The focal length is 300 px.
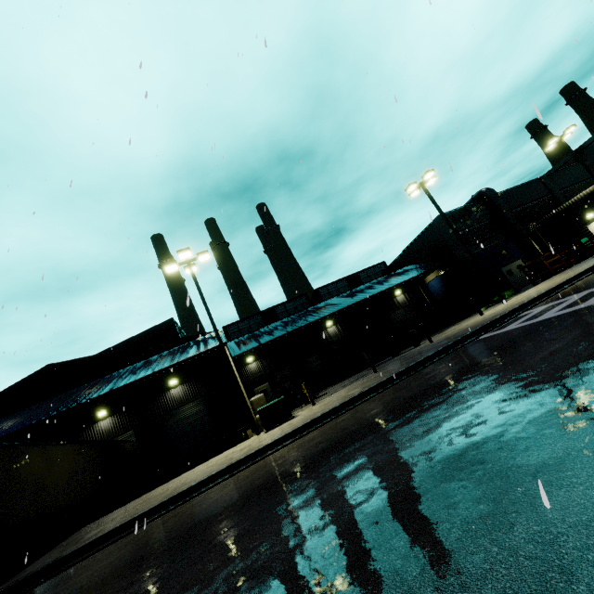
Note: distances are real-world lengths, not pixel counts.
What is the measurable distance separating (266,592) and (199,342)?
20433 mm

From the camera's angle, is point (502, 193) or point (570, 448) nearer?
point (570, 448)

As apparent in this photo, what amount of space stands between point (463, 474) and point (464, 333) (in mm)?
11613

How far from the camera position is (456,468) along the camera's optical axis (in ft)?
10.6

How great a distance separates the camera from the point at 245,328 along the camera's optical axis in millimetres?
34188

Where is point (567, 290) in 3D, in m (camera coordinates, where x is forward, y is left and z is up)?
(12.75, -11.61, 0.30)

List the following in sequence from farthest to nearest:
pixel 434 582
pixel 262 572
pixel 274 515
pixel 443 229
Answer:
pixel 443 229
pixel 274 515
pixel 262 572
pixel 434 582

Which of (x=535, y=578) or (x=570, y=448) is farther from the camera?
(x=570, y=448)

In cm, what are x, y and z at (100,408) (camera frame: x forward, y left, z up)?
(2127, 1406, -801)

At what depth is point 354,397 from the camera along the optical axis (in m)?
10.6

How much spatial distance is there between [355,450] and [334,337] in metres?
26.8

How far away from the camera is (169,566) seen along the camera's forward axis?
4.48m

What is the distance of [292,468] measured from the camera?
21.2 feet

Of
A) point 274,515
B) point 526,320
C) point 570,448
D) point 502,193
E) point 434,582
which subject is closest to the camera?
point 434,582

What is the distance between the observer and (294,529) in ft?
12.0

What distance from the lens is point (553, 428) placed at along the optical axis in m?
3.05

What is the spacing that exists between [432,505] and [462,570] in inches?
33.9

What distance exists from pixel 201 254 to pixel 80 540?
12.2 meters

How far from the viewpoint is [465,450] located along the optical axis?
350 cm

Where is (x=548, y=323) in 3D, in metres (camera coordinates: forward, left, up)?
(8.05, -6.83, -0.72)

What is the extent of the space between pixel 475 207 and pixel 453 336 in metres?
24.1

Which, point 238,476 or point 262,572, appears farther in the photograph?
point 238,476

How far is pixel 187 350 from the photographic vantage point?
20141 mm
